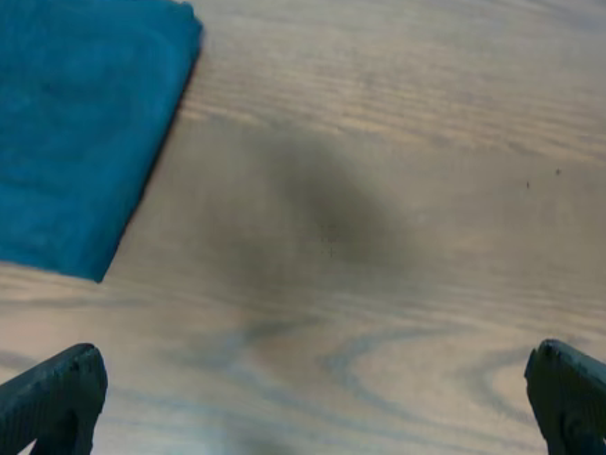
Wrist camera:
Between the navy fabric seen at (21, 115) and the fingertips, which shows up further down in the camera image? The fingertips
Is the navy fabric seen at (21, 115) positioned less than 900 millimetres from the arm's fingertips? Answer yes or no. Yes
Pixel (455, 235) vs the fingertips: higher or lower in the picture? Higher
